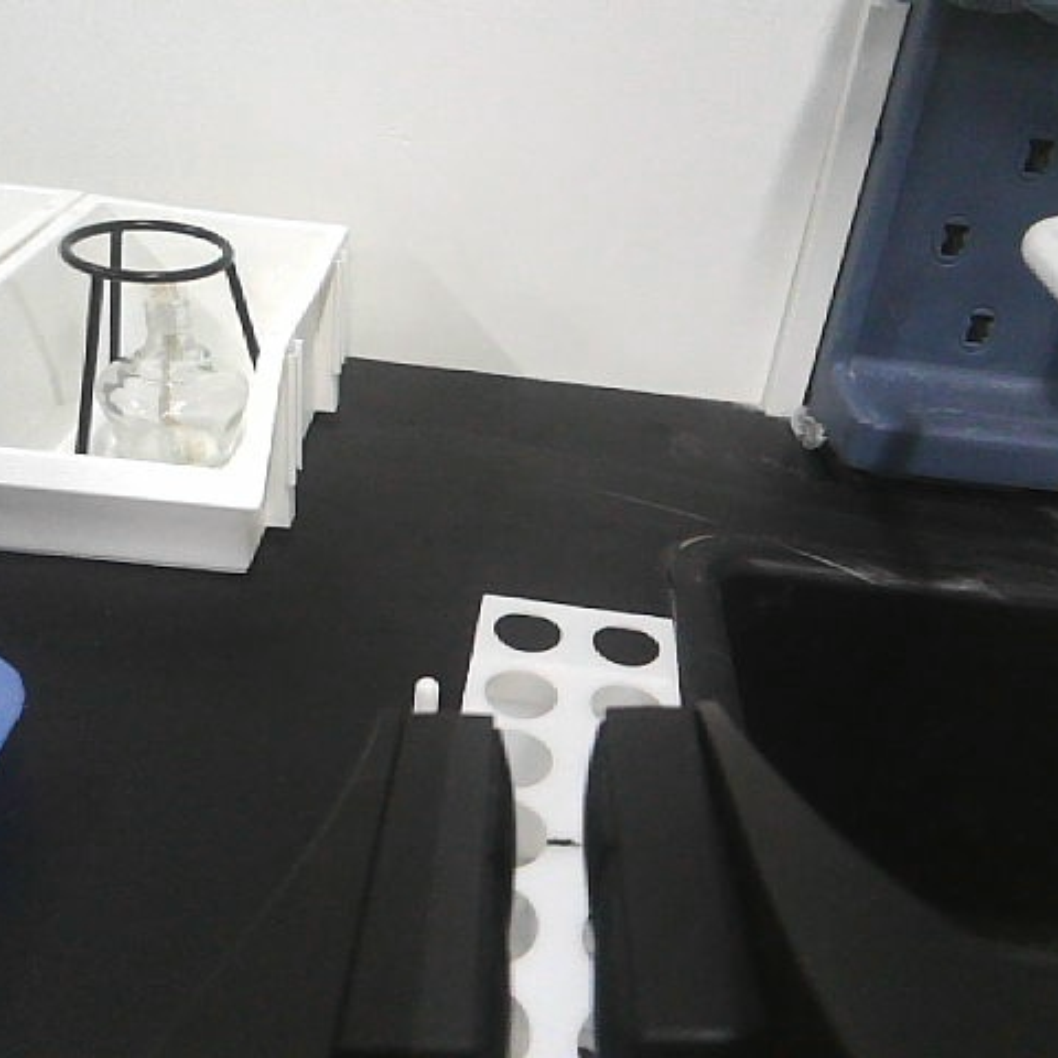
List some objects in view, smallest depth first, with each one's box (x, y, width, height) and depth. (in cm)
- white tube rack: [463, 595, 216, 463], 35.0 cm
- glass flask: [97, 284, 152, 183], 57.7 cm

